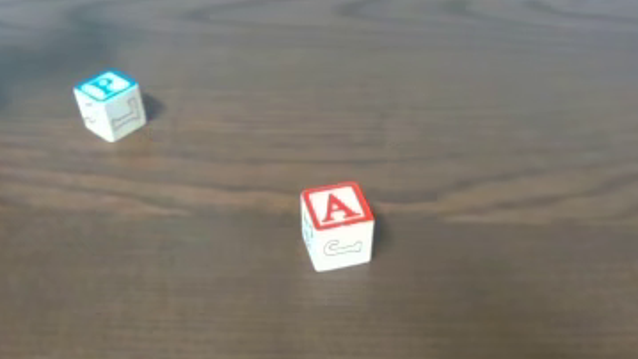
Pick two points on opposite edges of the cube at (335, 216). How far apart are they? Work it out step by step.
Real size ≈ 4.1 cm
Edges: (329, 185), (345, 265)
Size in pixels = √((345 − 329)² + (265 − 185)²) = 82 px
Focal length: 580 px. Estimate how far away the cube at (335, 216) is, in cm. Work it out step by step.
Distance from the camera = focal length × real size ÷ size in pixels = 580 × 4.1 ÷ 82 = 29.0 cm
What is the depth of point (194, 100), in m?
0.402
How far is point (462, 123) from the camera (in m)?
0.382
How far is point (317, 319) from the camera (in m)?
0.274
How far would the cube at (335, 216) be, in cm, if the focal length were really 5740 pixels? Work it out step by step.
Distance from the camera = focal length × real size ÷ size in pixels = 5740 × 4.1 ÷ 82 = 287.0 cm
